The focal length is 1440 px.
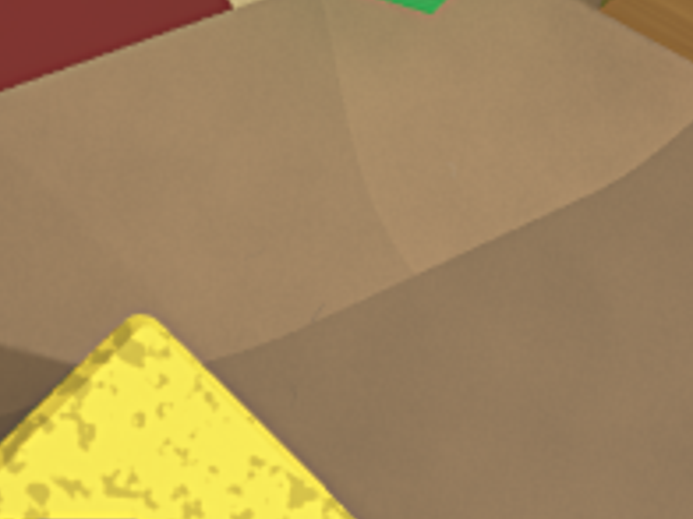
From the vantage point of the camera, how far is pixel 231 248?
0.218 m

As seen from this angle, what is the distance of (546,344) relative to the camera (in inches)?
9.27

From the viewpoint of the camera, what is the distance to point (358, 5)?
0.789 ft

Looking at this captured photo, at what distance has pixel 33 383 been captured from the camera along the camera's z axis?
198 mm

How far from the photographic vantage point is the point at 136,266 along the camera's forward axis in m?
0.210

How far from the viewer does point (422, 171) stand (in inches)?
9.28
